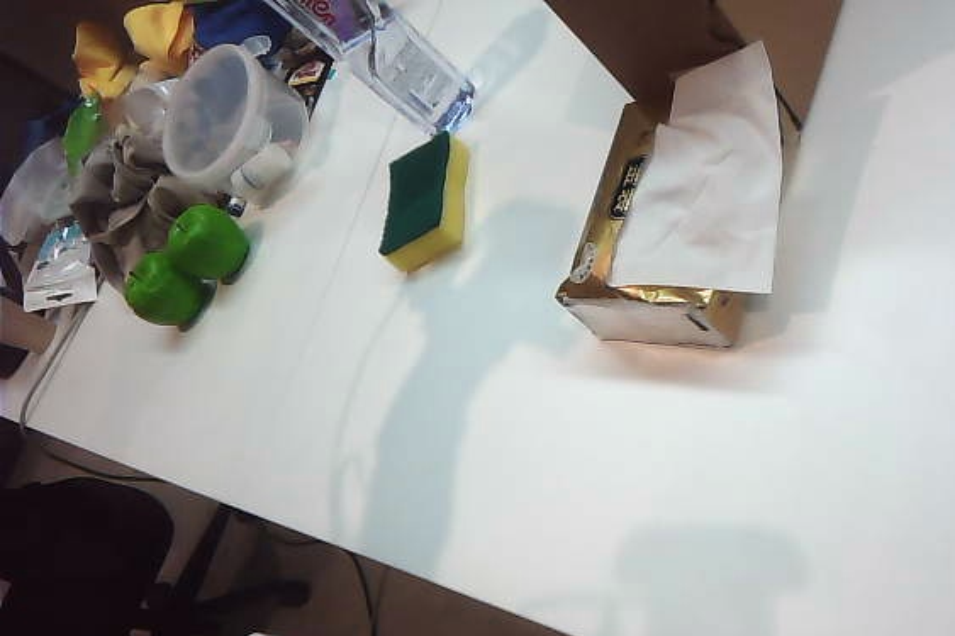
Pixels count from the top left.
1. Which is at less depth: the box near <647, 41> or the sponge?
box
2. The sponge: how long? Give it in cm. Digits only.
11.4
3. How far are the sponge near <424, 221> and the box near <647, 41> from each other? Give it in cm. Digits only.
25.9
